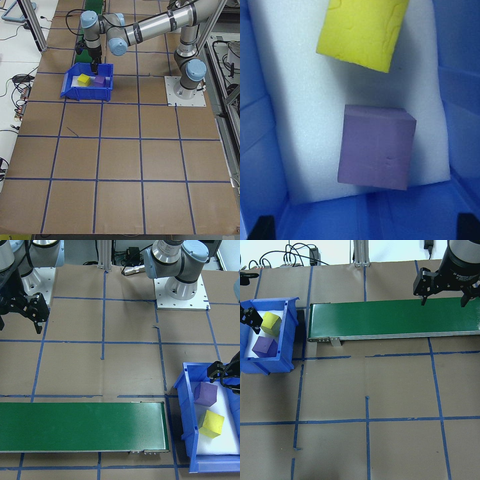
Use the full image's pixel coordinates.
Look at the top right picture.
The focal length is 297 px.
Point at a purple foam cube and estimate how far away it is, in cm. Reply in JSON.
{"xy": [377, 147], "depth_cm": 24.1}
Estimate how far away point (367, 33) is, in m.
0.224
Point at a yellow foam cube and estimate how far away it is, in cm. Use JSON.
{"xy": [362, 20], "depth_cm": 22.3}
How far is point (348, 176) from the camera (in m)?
0.246
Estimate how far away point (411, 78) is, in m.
0.290
